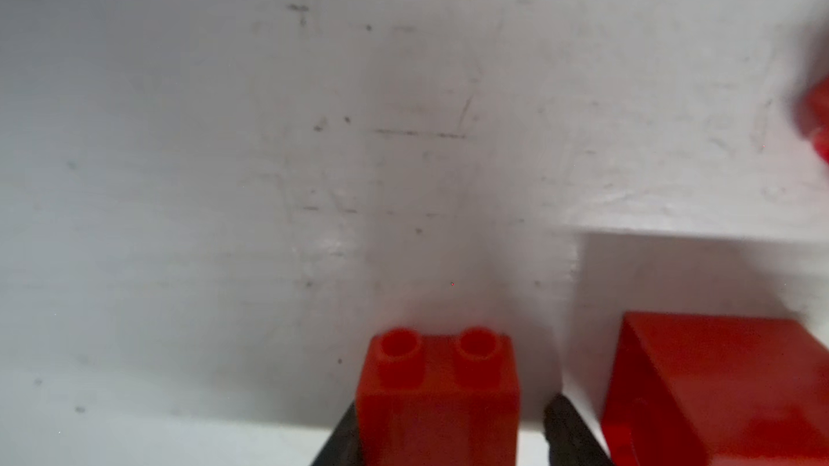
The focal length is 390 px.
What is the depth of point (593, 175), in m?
0.07
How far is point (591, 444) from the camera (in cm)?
7.6
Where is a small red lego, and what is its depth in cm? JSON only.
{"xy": [437, 399], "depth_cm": 7.4}
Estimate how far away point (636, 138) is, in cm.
7.2
